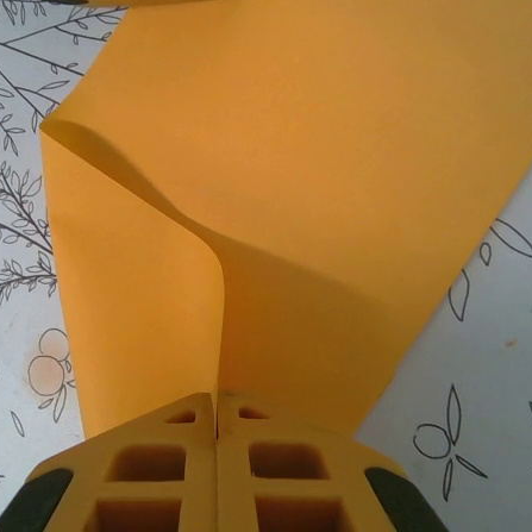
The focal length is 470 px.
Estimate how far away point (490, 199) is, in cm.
9.2
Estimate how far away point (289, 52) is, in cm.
10.4
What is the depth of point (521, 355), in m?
0.089
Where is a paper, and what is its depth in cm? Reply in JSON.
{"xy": [338, 120], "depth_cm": 9.9}
